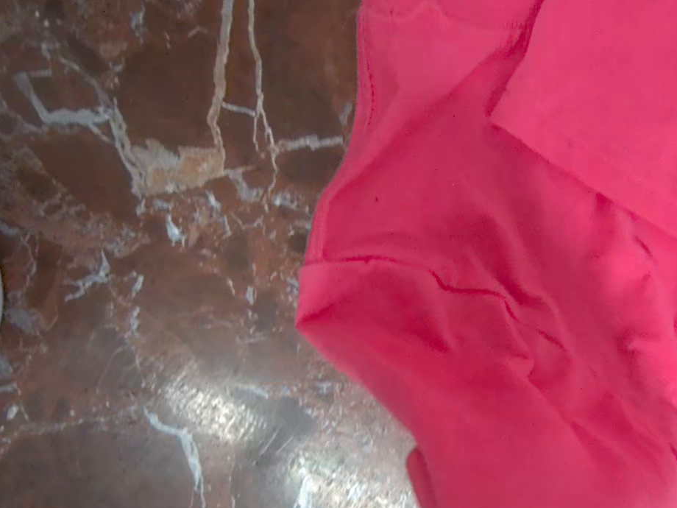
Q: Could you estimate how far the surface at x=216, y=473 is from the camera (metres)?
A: Estimated at 0.225 m.
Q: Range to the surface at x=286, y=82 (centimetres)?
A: 21.3 cm from the camera.
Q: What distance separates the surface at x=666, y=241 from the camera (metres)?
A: It's roughly 0.190 m from the lens.
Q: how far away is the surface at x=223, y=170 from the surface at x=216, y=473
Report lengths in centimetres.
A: I get 11.8 cm.
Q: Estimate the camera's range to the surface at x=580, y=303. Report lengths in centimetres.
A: About 19.3 cm from the camera.
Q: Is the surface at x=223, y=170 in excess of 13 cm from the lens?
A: yes
